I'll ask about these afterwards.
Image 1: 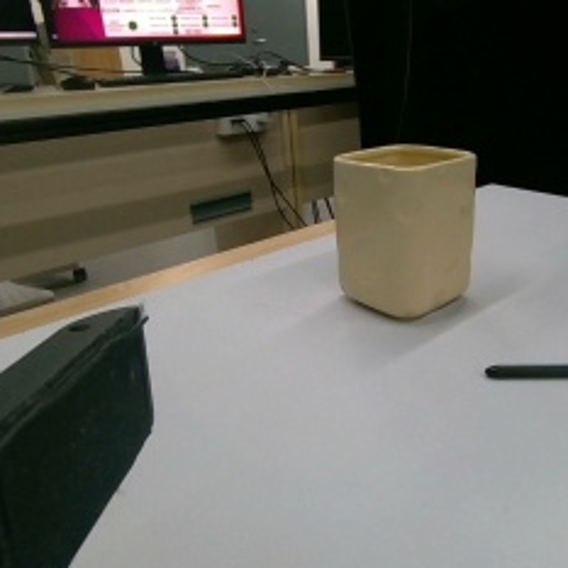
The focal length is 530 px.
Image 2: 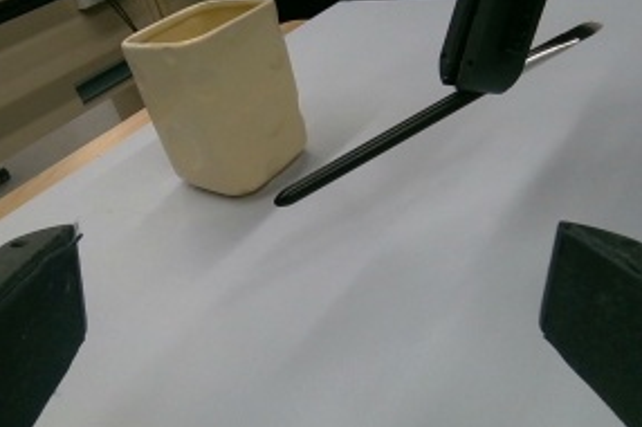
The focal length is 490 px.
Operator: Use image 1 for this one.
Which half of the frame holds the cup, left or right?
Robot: right
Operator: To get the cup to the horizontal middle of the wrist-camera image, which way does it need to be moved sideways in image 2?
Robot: right
